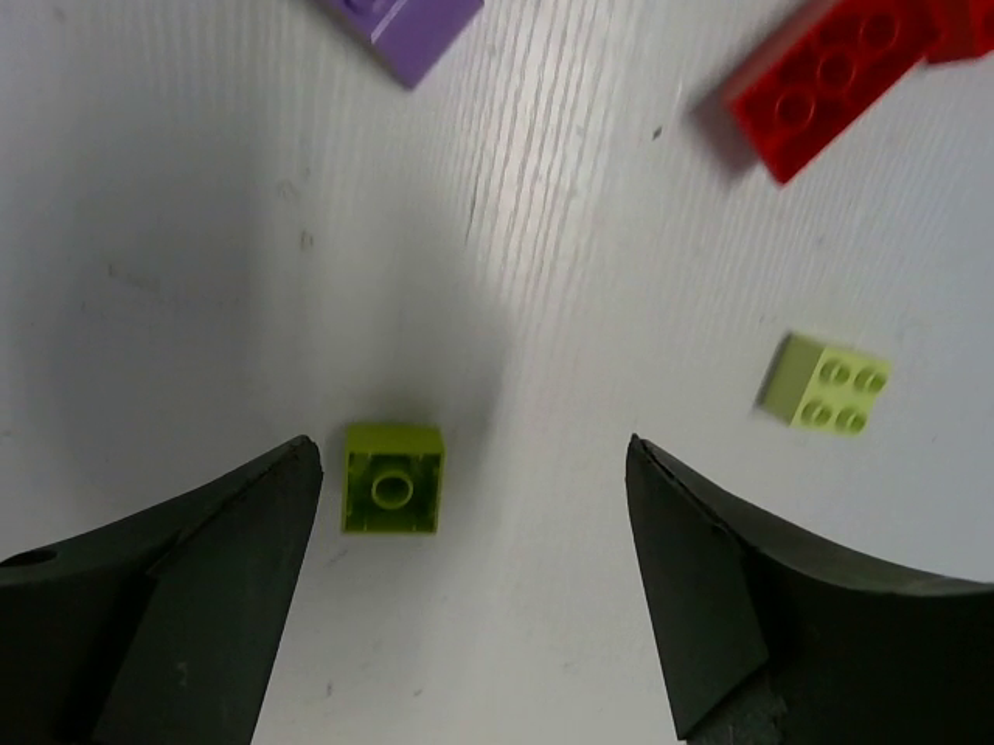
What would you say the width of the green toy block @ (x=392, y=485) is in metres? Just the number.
0.03
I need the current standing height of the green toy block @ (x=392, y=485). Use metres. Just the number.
0.02
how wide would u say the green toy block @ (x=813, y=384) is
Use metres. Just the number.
0.04
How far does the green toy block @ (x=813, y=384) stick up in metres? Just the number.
0.02
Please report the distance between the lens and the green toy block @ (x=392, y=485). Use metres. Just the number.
0.21
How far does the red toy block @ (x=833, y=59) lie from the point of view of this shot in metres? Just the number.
0.18
